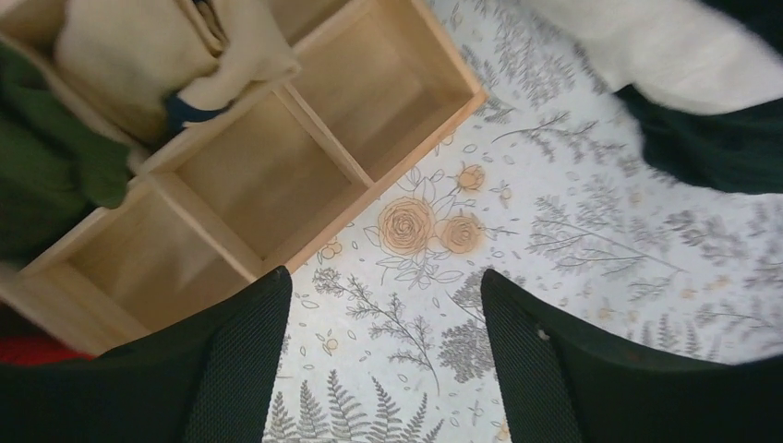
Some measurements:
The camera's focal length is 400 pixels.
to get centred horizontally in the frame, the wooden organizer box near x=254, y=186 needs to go right.
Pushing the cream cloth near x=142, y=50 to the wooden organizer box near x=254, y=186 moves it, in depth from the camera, farther
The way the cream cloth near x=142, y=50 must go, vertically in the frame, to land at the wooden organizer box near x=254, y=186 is down.
